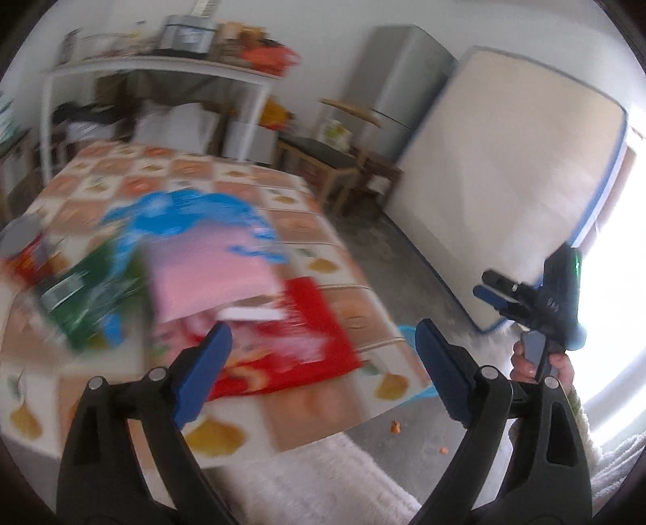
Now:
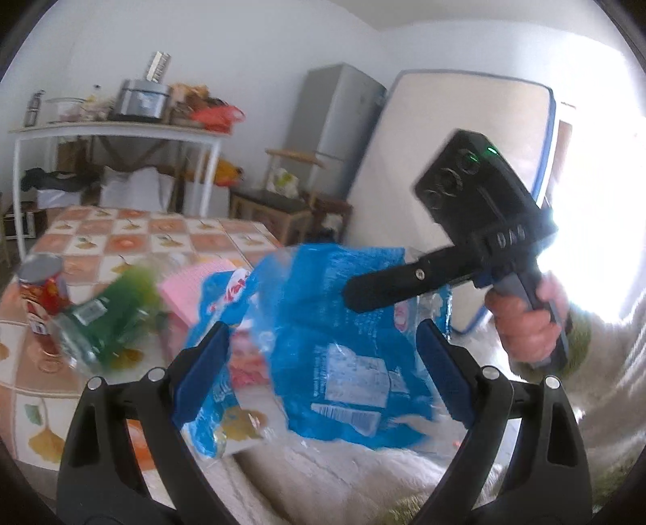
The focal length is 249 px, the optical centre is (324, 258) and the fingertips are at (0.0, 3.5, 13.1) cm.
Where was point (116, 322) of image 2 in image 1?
[95, 296]
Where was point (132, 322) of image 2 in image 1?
[114, 296]
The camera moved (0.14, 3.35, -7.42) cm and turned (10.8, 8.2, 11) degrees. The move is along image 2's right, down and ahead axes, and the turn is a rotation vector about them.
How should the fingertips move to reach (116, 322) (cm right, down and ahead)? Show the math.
Match in image 1: (95, 296)
Lens distortion: too large to triangulate
Depth by eye ≈ 16.9 cm
Right of the camera ≈ -19.9 cm
Down from the camera ≈ 6.1 cm
From the fingertips = (right, down, depth) - fingertips = (-19.9, 6.1, 16.9) - (0.0, 3.5, 13.1) = (-19.9, 2.6, 3.8) cm
Between the fingers? no
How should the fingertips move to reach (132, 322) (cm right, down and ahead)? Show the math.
Match in image 1: (114, 296)
Lens distortion: too large to triangulate
Depth by eye ≈ 19.2 cm
Right of the camera ≈ -19.6 cm
Down from the camera ≈ 6.6 cm
From the fingertips = (right, down, depth) - fingertips = (-19.6, 6.6, 19.2) - (0.0, 3.5, 13.1) = (-19.6, 3.1, 6.1) cm
Between the fingers? no
